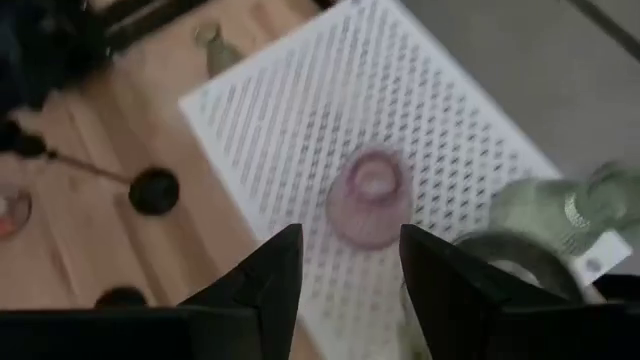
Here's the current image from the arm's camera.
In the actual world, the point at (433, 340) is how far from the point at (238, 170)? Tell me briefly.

Straight-line distance, the point at (433, 340) to the point at (238, 170): 23.2cm.

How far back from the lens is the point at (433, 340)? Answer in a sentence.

The depth of the point at (433, 340) is 8.2cm.

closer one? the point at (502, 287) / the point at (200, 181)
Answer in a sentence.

Between the point at (200, 181) and the point at (502, 287), the nearer to the camera turns out to be the point at (502, 287).

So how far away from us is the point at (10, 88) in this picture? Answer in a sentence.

From the lens, the point at (10, 88) is about 28.3cm away.

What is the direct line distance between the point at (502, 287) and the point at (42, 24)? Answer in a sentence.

Going straight from the point at (502, 287) to the point at (42, 24) covers 41.7cm.

